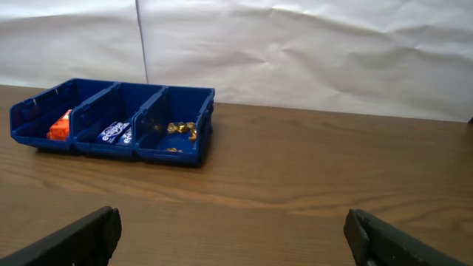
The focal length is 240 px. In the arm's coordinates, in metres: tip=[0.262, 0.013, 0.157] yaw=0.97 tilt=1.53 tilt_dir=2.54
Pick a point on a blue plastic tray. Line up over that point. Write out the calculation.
Blue plastic tray: pixel (104, 103)
Going straight down, the gripper lands: below the picture
Offset right in the picture: about -0.236 m
Offset up in the picture: about 0.328 m
Picture right, in the arm's axes = (cos(yaw), sin(yaw)) = (cos(0.97), sin(0.97)) = (0.565, 0.825)
Picture up, in the arm's axes = (-sin(yaw), cos(yaw)) = (-0.825, 0.565)
Move = offset right * picture right + offset up * picture up = -0.236 * (0.565, 0.825) + 0.328 * (-0.825, 0.565) = (-0.404, -0.009) m
Goal = tip + move = (0.262, 0.013) + (-0.404, -0.009) = (-0.142, 0.004) m
Length of the move = sqrt((-0.404)^2 + (-0.009)^2) = 0.404 m
Already lined up (within 0.02 m)? 0.404 >= 0.02, so no
